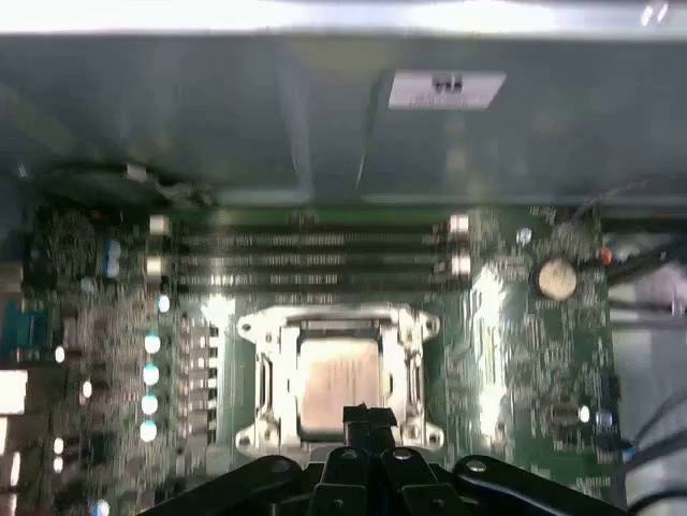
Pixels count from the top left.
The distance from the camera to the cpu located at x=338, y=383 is 0.207m.
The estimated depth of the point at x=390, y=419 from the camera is 0.147m.
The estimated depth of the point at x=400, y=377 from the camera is 0.209m.
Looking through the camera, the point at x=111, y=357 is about 0.211m away.
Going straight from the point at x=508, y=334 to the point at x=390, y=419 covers 0.099m.
